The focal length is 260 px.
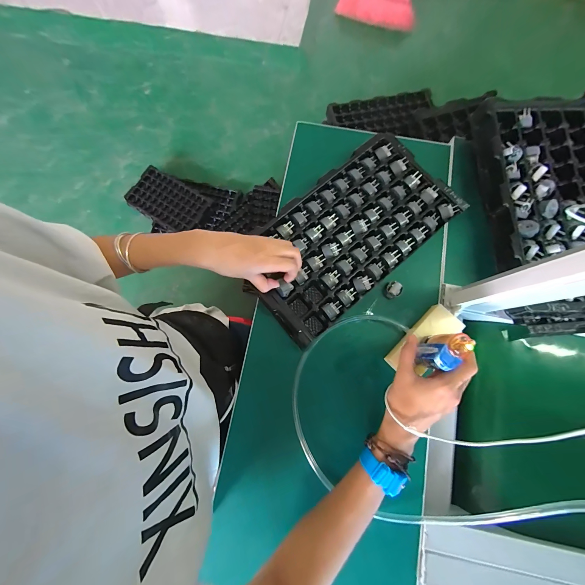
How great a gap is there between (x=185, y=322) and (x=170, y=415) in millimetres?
199

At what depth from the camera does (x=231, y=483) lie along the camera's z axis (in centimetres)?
38.4

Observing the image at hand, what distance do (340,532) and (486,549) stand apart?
22.9cm

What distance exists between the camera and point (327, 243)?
0.425m

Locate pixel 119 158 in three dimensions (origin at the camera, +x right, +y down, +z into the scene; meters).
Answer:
(-0.934, -0.723, 1.402)

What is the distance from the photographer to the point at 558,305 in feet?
1.158

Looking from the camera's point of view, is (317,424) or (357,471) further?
(317,424)

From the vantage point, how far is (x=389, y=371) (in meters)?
0.409

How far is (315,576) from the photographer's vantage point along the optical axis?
282 millimetres

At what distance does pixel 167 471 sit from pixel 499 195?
56.7 centimetres

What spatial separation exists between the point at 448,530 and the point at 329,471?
7.11 inches

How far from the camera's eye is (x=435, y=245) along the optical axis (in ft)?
1.456

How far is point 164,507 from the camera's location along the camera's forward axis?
0.238 m

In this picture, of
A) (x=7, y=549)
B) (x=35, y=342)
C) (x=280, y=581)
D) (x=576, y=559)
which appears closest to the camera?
(x=7, y=549)

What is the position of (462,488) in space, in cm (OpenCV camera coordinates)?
(32.2, 37.0, 49.0)

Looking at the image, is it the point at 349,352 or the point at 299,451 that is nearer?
the point at 299,451

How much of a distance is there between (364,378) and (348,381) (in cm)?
2.7

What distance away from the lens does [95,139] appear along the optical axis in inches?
55.96

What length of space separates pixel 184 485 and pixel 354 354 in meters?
0.292

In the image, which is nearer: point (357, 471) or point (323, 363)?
point (357, 471)

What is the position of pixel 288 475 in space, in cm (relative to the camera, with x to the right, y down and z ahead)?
(-0.6, 26.8, 38.1)

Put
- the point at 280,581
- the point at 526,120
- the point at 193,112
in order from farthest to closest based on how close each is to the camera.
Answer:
1. the point at 193,112
2. the point at 526,120
3. the point at 280,581

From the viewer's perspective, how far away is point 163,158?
1363 millimetres
